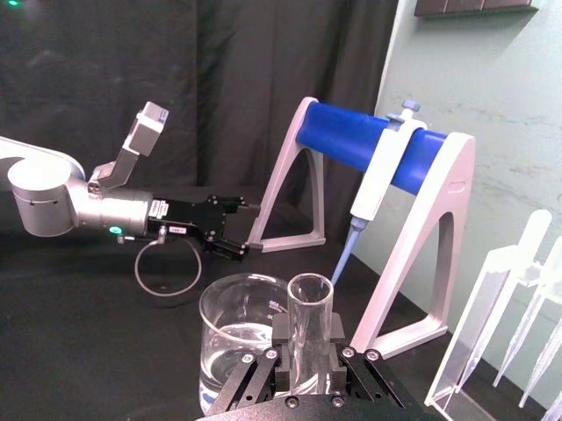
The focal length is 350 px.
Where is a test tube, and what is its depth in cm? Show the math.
Pixel: (311, 289)
Endpoints: (290, 334), (329, 334)
Span in the image = 329 − 290 = 39 px
Actual span ≈ 1.5 cm
Distance from the camera = focal length × actual span ÷ span in the image = 350 × 1.5 ÷ 39 = 13.5 cm
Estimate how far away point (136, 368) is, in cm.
36.6
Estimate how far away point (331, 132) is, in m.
0.50
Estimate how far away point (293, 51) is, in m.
0.86
